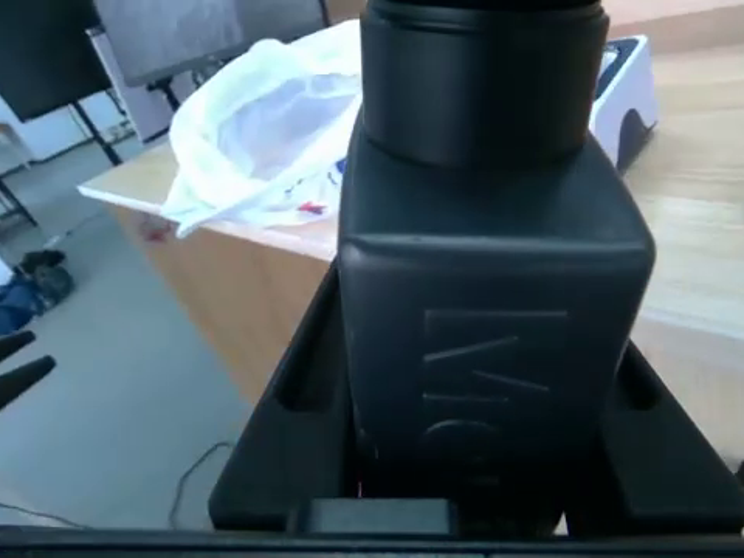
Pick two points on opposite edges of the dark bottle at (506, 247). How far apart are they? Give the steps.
Actual size: about 3.5 cm
Opposite edges: (340, 247), (653, 247)
Size in the image = 653 - 340 = 313 px
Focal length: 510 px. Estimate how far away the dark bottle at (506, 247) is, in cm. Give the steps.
Depth = focal length * actual size / size in the image = 510 * 3.5 / 313 = 5.7 cm
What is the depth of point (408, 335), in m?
0.06
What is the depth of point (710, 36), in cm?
49.9
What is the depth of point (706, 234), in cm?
26.7
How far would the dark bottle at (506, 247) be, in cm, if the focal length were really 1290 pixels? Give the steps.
Depth = focal length * actual size / size in the image = 1290 * 3.5 / 313 = 14.4 cm
